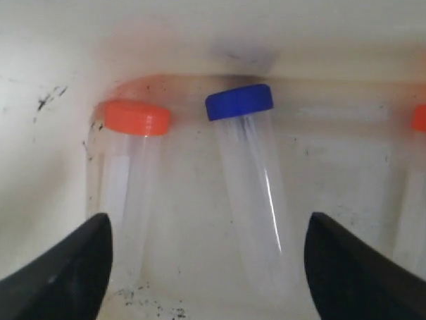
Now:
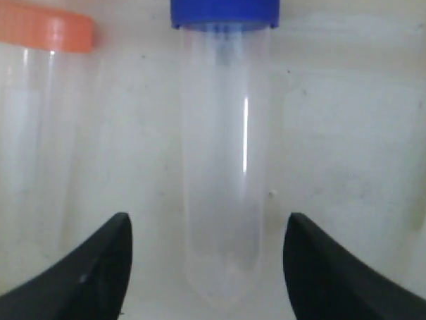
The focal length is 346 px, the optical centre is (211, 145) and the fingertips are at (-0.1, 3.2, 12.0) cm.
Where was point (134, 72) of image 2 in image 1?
[192, 143]
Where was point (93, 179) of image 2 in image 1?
[167, 216]
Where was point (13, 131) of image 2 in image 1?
[115, 187]
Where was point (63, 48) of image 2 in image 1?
[152, 133]
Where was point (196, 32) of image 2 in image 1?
[227, 122]
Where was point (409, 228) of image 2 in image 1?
[387, 244]
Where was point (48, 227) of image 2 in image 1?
[133, 251]
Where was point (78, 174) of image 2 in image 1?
[157, 213]
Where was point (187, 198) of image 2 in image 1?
[235, 226]
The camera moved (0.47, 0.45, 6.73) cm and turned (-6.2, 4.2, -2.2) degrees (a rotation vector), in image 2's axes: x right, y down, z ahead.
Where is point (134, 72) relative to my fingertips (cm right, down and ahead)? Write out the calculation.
In image 1: (192, 143)
Lens distortion: small
Without the rotation = (192, 143) rotated by (6.2, -4.2, 2.2) degrees = (167, 104)
Shift in x = 167 - 134 = 33 px
Pixels from centre = 167 - 211 = -44 px
Depth = (focal length * move right - pixels from centre * move ahead) / shift = (346 * 0.47 - (-44) * 6.73) / 33 = (162.62 - (-296.12)) / 33 = 458.74 / 33 = 13.9 cm
Right of the camera = (x - centre x) * depth / focal length = (134 - 211) * 13.9 / 346 = -3.1 cm
Down from the camera = (y - centre y) * depth / focal length = (72 - 145) * 13.9 / 346 = -2.9 cm
From the fingertips = (right, down, depth) - fingertips = (-3.1, -2.9, 13.9) - (-0.1, 3.2, 12.0) = (-3.0, -6.1, 1.9) cm
Would the fingertips close on that exact spot? no
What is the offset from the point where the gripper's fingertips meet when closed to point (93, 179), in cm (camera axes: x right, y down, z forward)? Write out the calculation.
In image 1: (167, 216)
Lens distortion: small
Without the rotation = (167, 216) rotated by (6.2, -4.2, 2.2) degrees = (140, 176)
Shift in x = 140 - 93 = 47 px
Pixels from centre = 140 - 211 = -71 px
Depth = (focal length * move right - pixels from centre * move ahead) / shift = (346 * 0.47 - (-71) * 6.73) / 47 = (162.62 - (-477.83)) / 47 = 640.45 / 47 = 13.6 cm
Right of the camera = (x - centre x) * depth / focal length = (93 - 211) * 13.6 / 346 = -4.6 cm
Down from the camera = (y - centre y) * depth / focal length = (179 - 145) * 13.6 / 346 = 1.3 cm
From the fingertips = (right, down, depth) - fingertips = (-4.6, 1.3, 13.6) - (-0.1, 3.2, 12.0) = (-4.5, -1.9, 1.6) cm
Would the fingertips close on that exact spot? no
